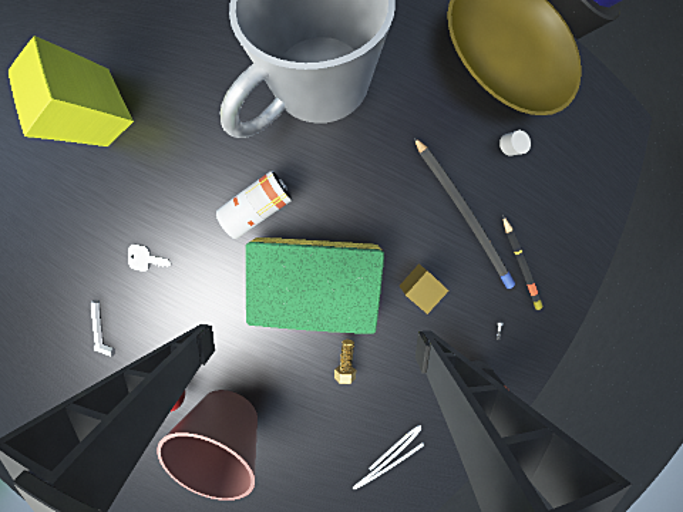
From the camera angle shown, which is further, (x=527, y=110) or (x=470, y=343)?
(x=470, y=343)

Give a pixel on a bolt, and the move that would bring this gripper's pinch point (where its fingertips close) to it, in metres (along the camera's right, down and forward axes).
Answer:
(345, 364), offset (0.017, 0.046, 0.099)

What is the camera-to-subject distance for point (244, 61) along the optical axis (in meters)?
0.211

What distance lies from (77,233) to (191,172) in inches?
5.56

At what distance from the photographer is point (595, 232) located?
245 millimetres

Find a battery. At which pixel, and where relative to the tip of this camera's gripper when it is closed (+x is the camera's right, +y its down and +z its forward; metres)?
(253, 205), offset (-0.045, -0.077, 0.059)

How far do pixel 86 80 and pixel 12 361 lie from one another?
0.408 metres

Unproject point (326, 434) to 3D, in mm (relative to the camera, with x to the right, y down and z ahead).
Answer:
(-14, 173, 278)

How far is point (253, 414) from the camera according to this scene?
26.1 cm

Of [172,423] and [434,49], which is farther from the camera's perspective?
[172,423]

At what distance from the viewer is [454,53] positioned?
21.3 centimetres

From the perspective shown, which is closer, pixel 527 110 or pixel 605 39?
pixel 527 110

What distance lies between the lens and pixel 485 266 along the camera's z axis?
24.8 centimetres

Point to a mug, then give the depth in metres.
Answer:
(305, 41), 0.206 metres

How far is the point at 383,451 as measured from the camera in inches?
11.23

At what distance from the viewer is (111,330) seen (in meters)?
0.253

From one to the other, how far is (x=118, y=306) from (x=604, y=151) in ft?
1.609

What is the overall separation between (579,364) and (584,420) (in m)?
0.490

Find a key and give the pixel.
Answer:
(144, 258)

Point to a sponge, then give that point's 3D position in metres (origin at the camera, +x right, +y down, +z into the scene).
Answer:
(313, 285), at (-0.019, 0.020, 0.219)

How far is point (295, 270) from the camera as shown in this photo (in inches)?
8.54

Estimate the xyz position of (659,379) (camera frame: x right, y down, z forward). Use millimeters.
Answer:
(2268, 868, 1354)

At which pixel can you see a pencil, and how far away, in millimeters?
(466,212), 231 millimeters
